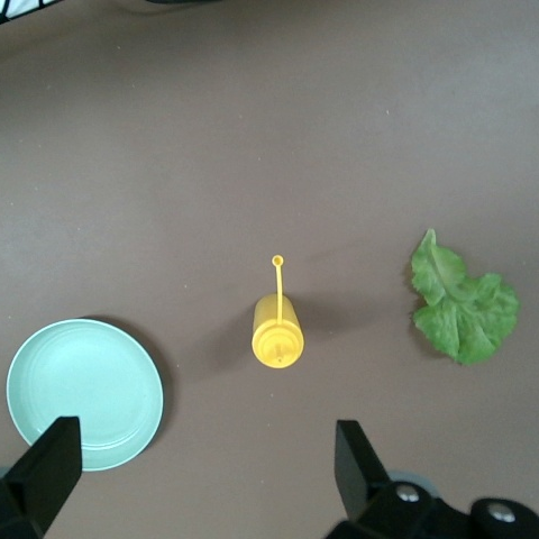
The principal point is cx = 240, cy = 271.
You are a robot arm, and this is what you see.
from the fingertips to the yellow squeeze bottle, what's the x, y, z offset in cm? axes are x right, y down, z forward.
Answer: [4.5, 0.5, 22.7]
